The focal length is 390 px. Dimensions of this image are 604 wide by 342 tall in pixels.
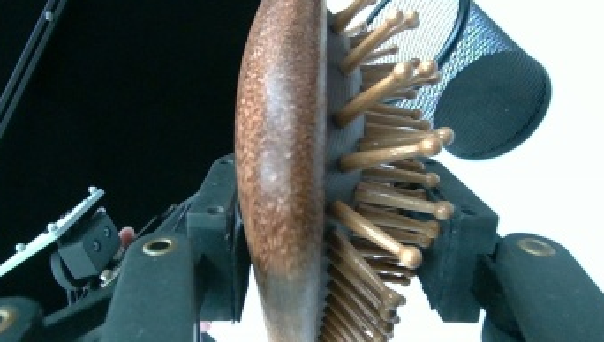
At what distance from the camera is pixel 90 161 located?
3.806 feet

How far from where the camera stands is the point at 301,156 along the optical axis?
0.061m

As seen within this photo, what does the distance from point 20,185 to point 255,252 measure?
1.257 m

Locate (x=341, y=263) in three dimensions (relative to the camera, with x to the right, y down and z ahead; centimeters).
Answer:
(0.8, 1.9, 7.9)

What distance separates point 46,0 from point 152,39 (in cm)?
30.6

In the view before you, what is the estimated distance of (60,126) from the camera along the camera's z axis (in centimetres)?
109.6

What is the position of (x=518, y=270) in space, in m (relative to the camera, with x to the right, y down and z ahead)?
(0.036, 0.017, 0.065)

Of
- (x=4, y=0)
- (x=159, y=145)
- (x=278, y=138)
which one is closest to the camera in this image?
(x=278, y=138)

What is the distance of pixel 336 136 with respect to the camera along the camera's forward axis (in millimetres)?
76

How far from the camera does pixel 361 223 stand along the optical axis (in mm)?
76

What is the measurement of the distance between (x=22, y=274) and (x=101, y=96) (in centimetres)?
56.6

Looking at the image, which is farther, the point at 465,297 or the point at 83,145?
the point at 83,145

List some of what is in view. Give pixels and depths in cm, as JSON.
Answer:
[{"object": "brush", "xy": [285, 150], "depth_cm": 6.1}]

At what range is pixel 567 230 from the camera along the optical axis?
21.2 centimetres

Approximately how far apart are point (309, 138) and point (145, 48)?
1333 mm

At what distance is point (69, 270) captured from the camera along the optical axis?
0.280 metres

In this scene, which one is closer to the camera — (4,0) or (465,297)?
(465,297)

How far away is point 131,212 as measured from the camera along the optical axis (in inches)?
49.48
